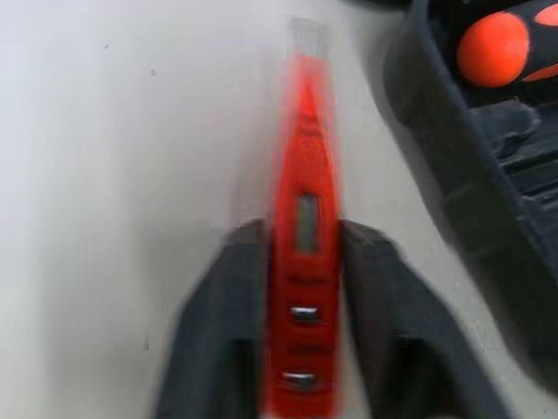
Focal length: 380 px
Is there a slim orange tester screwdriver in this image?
yes

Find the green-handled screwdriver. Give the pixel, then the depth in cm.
green-handled screwdriver not visible

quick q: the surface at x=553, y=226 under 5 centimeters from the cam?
no

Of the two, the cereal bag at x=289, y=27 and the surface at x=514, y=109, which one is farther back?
not in frame

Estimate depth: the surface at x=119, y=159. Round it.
11 centimeters

